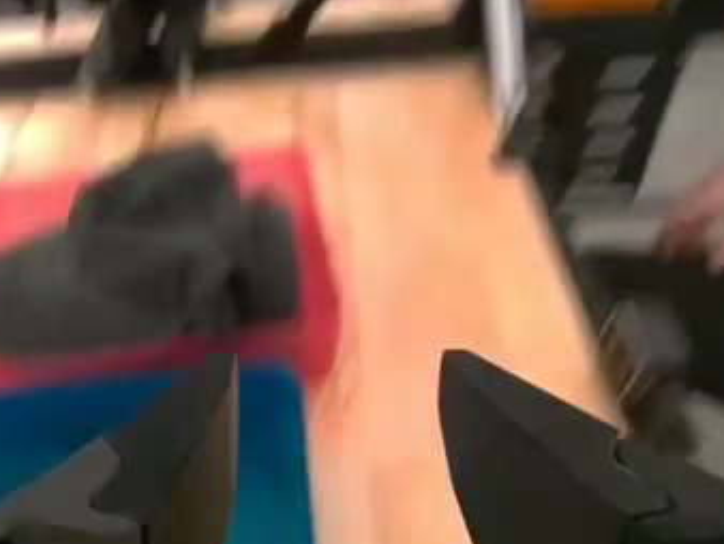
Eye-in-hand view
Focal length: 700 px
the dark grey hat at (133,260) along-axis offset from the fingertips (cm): 30.8
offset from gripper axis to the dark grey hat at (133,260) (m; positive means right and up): (-0.102, -0.088)
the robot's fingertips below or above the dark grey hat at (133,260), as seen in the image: below
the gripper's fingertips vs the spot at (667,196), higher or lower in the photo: lower
